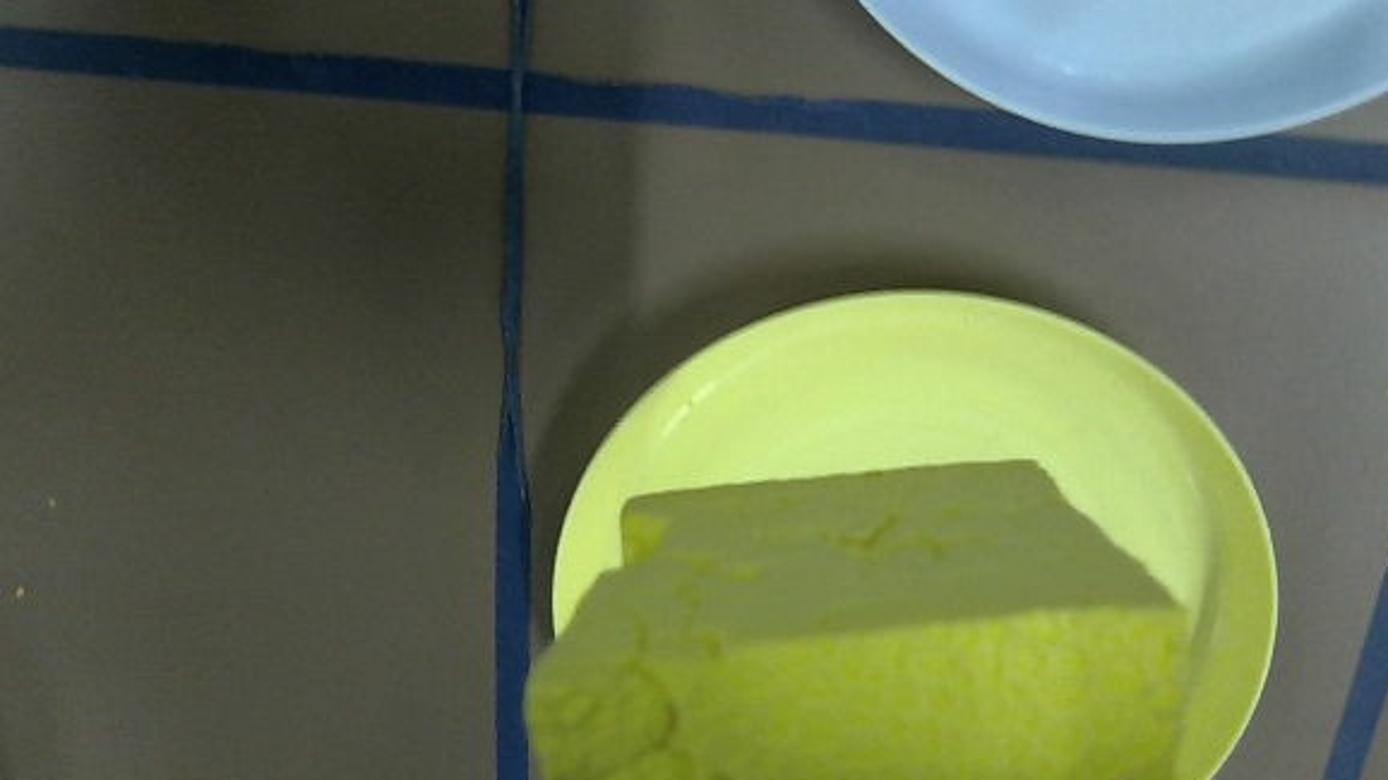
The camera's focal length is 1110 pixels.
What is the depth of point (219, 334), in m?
0.30
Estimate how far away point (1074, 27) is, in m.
0.26
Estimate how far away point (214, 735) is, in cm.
35.1
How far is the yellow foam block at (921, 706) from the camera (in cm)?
10.9
